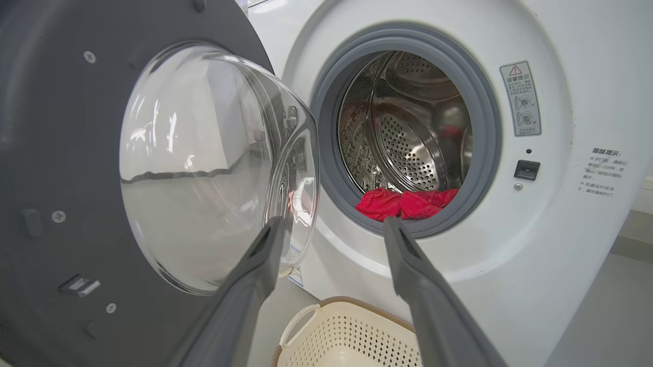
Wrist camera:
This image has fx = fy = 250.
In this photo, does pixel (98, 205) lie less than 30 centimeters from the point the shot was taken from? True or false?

true

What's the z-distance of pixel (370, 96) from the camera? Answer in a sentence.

The range from the camera to pixel (370, 96) is 0.746 meters.

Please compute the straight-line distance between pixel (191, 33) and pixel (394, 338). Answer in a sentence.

Measured point to point, pixel (191, 33) and pixel (394, 338) are 0.575 meters apart.

